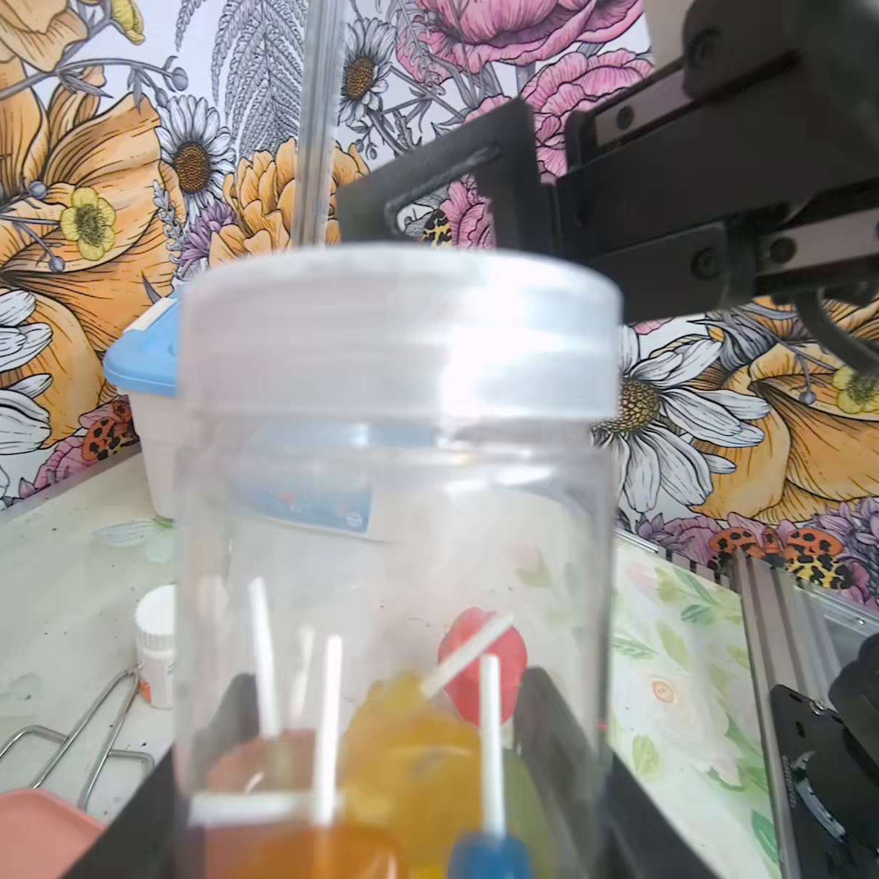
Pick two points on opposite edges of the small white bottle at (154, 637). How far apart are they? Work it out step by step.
Actual size ≈ 8.9 cm
Edges: (154, 588), (154, 707)
Size in pixels = 707 - 588 = 119 px
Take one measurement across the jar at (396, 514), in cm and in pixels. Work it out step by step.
Actual size ≈ 5.8 cm
Edges: (389, 841), (403, 244)
Size in pixels = sqrt((403 - 389)^2 + (841 - 244)^2) = 597 px
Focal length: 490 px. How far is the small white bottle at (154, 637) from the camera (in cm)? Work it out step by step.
Distance from the camera = focal length * actual size / size in pixels = 490 * 8.9 / 119 = 36.6 cm
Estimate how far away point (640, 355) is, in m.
0.651
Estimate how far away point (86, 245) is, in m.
0.520
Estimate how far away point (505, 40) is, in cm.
59.9
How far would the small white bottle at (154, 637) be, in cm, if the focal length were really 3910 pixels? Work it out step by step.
Distance from the camera = focal length * actual size / size in pixels = 3910 * 8.9 / 119 = 292.4 cm
